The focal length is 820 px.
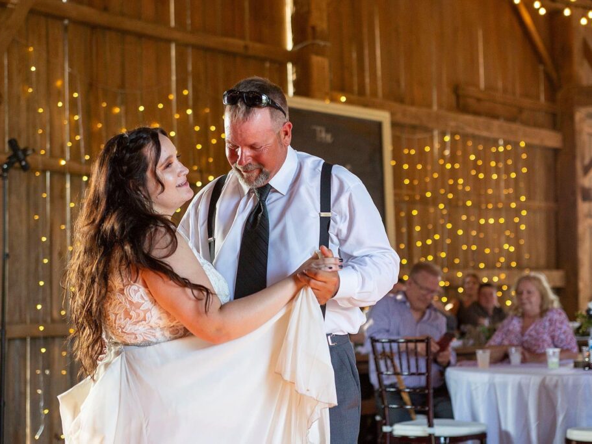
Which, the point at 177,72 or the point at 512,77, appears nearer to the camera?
the point at 177,72

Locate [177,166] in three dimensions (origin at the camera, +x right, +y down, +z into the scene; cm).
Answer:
(-30, -14, 211)

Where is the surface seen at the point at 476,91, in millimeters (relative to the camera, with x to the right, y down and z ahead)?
(2307, -1674, 10509)

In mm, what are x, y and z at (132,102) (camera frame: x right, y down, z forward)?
(-1406, -1031, 7070)

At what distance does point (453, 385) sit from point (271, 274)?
10.6ft

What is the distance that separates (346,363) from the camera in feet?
7.63

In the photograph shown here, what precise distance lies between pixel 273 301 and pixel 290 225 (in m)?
0.42

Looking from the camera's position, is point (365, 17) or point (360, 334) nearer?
point (360, 334)

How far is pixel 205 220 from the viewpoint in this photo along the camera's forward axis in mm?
2635

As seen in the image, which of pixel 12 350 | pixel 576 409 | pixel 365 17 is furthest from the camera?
pixel 365 17

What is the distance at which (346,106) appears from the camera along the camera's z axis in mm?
8125

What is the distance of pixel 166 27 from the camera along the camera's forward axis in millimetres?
7296

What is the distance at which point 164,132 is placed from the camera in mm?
2160

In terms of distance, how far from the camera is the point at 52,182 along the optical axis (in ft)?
21.5

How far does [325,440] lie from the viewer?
2.09m

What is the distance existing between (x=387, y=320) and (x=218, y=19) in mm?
3661

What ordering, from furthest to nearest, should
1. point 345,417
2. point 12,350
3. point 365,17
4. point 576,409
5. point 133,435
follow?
1. point 365,17
2. point 12,350
3. point 576,409
4. point 345,417
5. point 133,435

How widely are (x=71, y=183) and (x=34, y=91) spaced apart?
78 centimetres

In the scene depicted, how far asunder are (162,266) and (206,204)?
78 cm

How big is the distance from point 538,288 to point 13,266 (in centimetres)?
390

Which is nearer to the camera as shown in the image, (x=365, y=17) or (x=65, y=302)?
(x=65, y=302)

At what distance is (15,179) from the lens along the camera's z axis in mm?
6319

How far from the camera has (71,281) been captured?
2207mm
